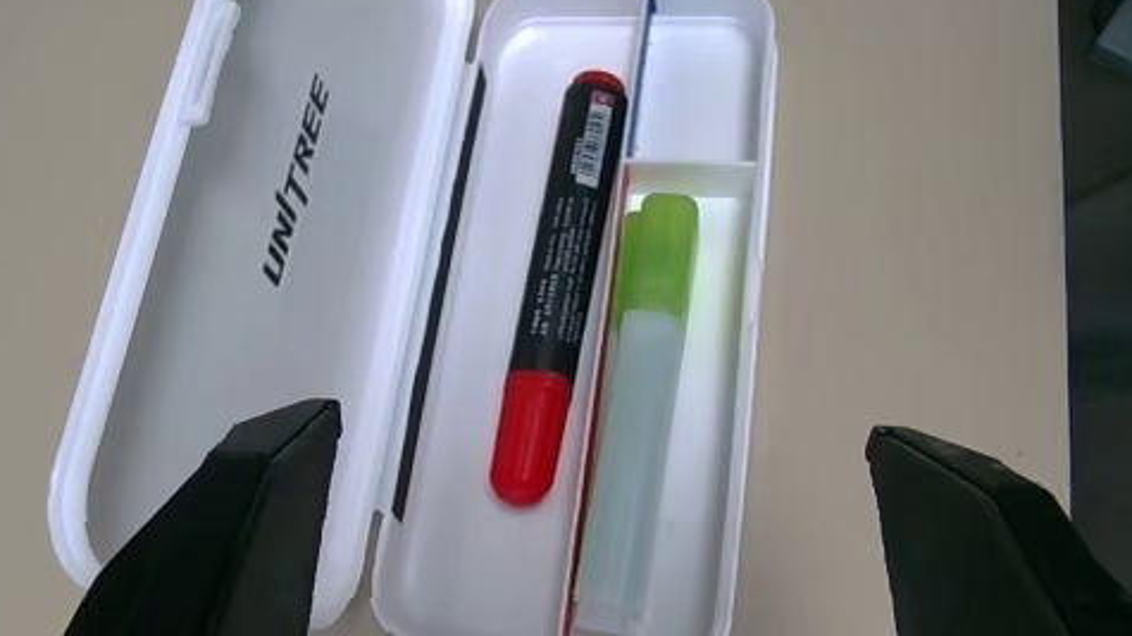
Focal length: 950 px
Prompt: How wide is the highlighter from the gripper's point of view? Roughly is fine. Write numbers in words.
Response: two centimetres

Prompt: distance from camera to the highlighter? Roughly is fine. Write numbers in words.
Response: twenty-three centimetres

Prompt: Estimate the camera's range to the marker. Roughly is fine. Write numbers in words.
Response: twenty-five centimetres

